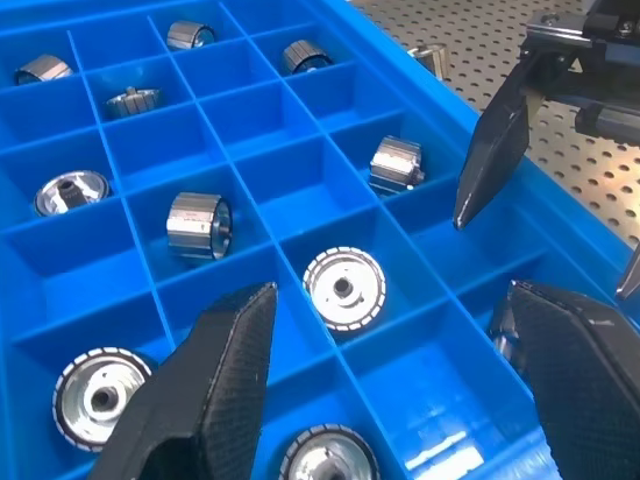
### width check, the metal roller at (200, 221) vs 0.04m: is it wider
Nope

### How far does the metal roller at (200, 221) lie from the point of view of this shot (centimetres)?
About 20.4cm

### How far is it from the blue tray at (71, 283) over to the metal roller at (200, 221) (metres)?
About 0.071m

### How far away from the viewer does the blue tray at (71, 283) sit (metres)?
About 0.213m

